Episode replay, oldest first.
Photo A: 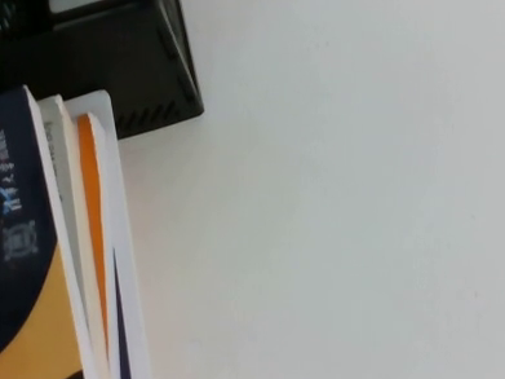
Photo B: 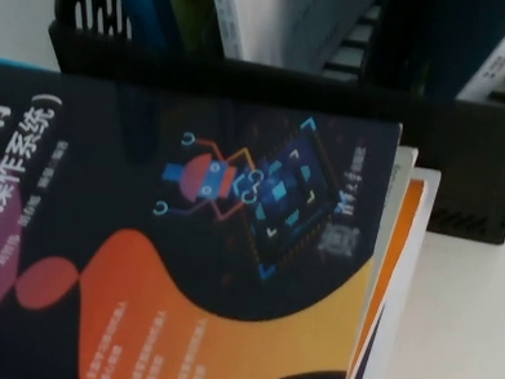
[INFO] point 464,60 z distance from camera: 40 cm.
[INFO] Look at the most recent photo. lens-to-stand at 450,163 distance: 39 cm.
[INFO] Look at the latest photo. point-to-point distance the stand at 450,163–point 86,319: 20 cm.
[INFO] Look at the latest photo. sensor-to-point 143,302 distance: 30 cm.
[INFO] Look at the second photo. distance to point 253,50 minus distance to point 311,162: 9 cm.
